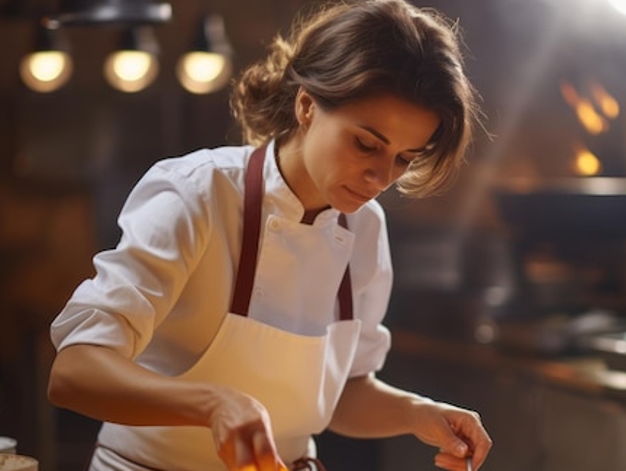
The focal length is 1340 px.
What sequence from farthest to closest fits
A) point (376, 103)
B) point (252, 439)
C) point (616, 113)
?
point (616, 113) > point (376, 103) > point (252, 439)

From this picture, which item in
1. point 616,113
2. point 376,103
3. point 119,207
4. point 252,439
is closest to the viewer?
point 252,439

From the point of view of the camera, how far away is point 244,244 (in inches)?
112

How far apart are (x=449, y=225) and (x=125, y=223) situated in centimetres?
524

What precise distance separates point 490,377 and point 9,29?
17.0 ft

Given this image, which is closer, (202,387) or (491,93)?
(202,387)

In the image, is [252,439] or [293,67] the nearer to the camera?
[252,439]

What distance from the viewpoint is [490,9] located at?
738cm

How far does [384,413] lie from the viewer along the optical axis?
306 cm

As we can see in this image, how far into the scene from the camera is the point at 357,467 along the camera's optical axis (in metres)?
6.06

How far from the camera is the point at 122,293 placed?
247cm

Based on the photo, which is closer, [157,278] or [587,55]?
[157,278]

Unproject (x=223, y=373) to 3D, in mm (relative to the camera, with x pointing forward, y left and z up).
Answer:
(2828, 188, -291)

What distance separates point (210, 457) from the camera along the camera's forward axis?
2.91 meters

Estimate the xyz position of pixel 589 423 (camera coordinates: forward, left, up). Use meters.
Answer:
(4.74, -0.98, -0.67)

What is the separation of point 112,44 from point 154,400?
713 centimetres

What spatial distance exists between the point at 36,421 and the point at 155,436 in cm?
512

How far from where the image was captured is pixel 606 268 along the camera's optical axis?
6499 mm

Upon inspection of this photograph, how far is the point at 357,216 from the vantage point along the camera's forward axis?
10.1 ft

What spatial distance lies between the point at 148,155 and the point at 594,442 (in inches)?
200

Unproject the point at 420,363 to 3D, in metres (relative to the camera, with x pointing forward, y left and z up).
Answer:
(6.45, -0.52, -0.62)

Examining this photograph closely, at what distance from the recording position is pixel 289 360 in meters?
2.86

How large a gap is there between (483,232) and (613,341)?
274 cm
